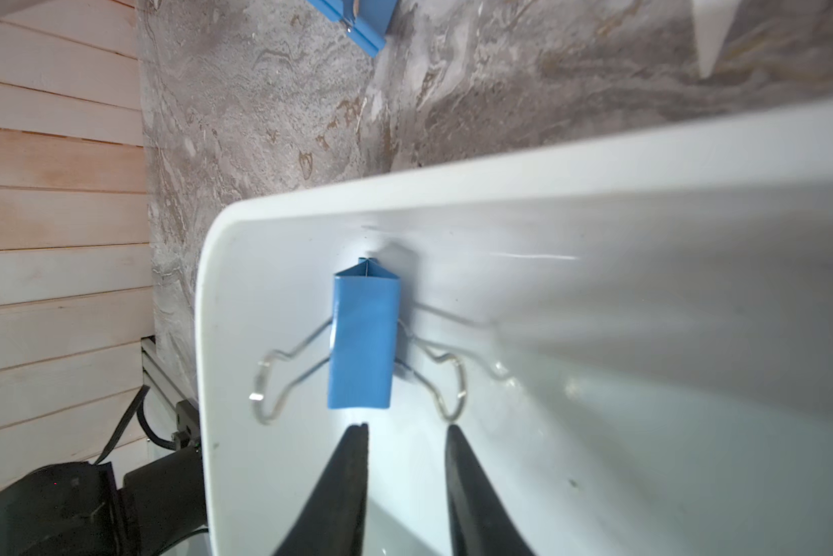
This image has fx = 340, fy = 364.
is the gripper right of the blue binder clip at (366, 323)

Yep

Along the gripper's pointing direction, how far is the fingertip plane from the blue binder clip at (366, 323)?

1.5 inches

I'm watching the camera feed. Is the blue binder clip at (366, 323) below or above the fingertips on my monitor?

Above

